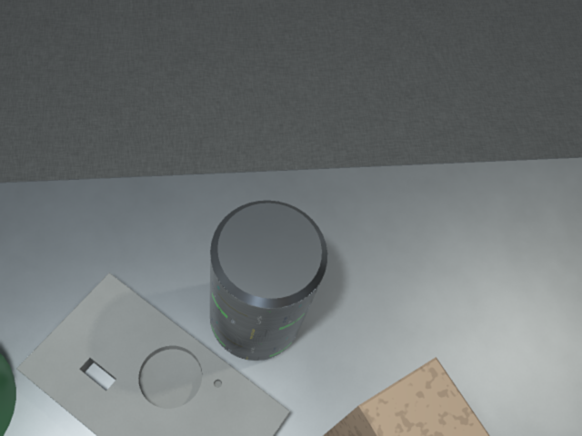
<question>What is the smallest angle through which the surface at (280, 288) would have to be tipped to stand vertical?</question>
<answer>90 degrees.</answer>
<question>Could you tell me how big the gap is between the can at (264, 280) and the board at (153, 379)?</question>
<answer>0.009 m.</answer>
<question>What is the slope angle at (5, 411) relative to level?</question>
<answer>90 degrees.</answer>
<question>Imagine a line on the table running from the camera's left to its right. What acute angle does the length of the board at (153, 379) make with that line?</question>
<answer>36 degrees.</answer>
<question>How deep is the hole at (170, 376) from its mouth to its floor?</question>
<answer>0.009 m.</answer>
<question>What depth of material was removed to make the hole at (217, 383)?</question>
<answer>0.005 m.</answer>
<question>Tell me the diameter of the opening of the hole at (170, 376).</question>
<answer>0.042 m.</answer>
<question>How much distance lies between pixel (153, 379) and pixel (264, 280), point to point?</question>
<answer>0.136 m.</answer>
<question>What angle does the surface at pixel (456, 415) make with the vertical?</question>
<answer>90 degrees.</answer>
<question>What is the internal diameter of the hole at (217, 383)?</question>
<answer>0.005 m.</answer>
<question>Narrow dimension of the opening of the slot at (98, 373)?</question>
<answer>0.010 m.</answer>
